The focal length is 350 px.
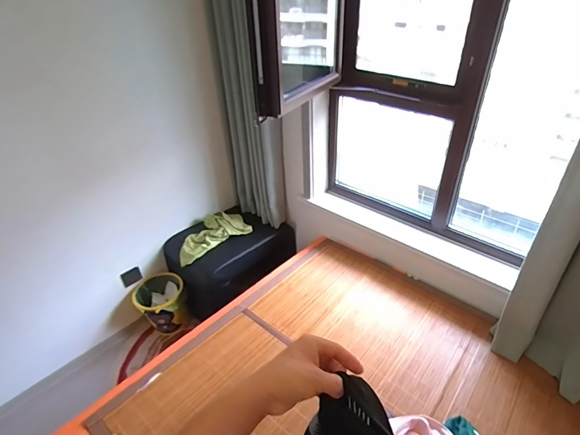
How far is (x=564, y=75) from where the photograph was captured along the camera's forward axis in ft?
4.95

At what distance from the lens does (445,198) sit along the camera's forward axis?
1481 millimetres

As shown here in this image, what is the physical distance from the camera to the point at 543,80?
1564 millimetres

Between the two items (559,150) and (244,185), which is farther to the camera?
(244,185)

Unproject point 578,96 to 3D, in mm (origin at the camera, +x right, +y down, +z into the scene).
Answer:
(1369, -574, 1517)

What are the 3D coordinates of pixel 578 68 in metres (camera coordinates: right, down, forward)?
(1.327, -0.687, 1.471)

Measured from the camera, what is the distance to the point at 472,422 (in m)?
1.04

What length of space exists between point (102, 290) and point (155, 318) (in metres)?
0.28

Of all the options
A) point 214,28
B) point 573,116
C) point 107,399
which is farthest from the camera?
point 214,28

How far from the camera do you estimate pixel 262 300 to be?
1478 millimetres

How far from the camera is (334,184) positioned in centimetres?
194.5

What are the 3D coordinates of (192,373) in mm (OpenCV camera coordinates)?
(-322, 526, 1220)

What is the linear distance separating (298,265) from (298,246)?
45.0cm

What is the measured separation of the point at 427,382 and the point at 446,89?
113.5 cm

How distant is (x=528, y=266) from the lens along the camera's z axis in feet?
3.50

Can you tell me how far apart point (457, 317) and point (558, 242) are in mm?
540

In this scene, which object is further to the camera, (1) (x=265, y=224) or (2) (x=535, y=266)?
(1) (x=265, y=224)

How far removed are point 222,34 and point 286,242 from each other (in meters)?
1.19

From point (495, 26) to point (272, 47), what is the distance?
77.3 cm

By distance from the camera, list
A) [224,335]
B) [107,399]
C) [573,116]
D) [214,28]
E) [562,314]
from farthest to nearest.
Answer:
[214,28]
[573,116]
[224,335]
[107,399]
[562,314]

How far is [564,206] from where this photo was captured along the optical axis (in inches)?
36.76

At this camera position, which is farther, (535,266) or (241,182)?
(241,182)

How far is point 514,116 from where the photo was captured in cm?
168.9
